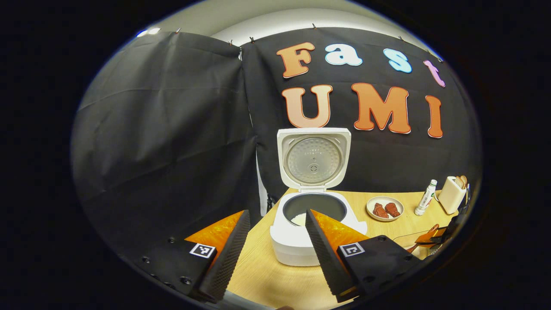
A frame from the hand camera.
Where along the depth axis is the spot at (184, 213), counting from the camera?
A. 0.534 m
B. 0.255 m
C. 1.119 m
A
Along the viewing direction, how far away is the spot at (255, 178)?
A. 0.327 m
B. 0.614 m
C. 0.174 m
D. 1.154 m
D
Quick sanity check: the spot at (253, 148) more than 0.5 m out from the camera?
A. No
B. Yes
B
